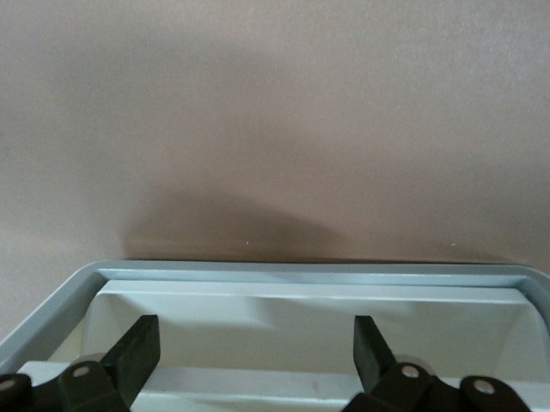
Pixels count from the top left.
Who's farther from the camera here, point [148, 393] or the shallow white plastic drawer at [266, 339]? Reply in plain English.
Looks like the shallow white plastic drawer at [266, 339].
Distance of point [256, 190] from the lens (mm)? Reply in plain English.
Close to 196 millimetres.
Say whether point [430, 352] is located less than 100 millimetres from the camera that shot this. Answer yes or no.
No
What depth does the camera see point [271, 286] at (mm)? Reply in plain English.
About 197 millimetres.
